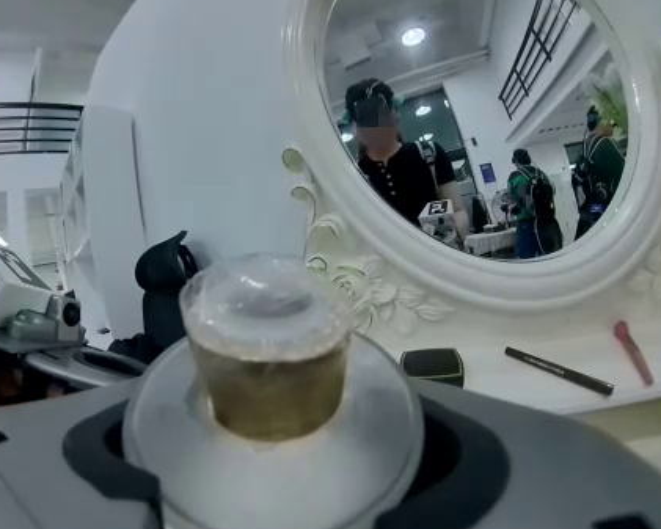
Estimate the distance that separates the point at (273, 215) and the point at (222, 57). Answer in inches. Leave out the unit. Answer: 19.5
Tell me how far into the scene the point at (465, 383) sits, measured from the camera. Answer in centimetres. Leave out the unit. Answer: 22.3
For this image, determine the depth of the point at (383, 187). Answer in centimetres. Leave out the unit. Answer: 30.3
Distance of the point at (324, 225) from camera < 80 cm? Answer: yes
